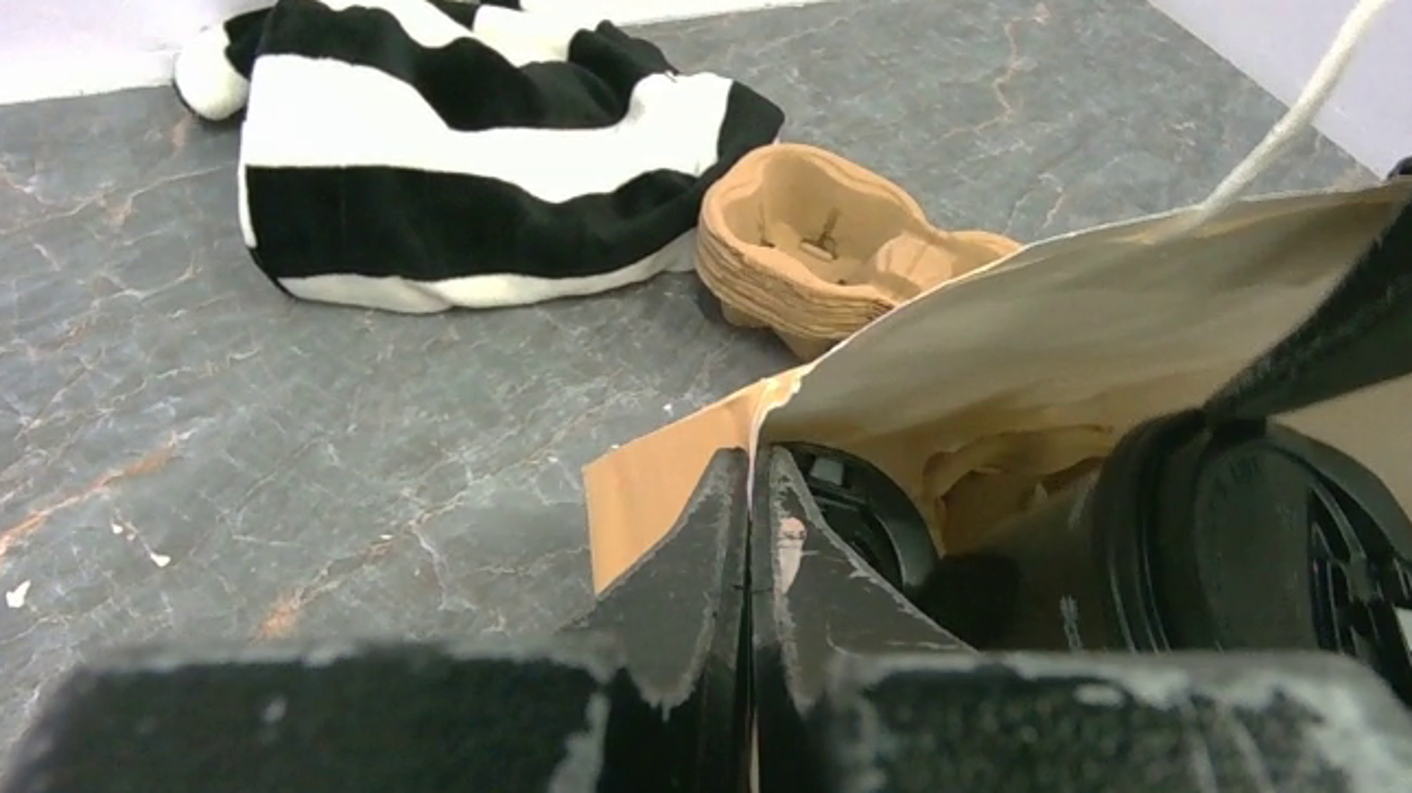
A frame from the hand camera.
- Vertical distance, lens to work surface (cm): 38
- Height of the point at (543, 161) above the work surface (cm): 6
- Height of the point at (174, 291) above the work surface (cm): 0
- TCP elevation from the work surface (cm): 26
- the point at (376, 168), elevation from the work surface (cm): 8
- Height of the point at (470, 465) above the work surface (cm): 0
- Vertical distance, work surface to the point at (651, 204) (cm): 5
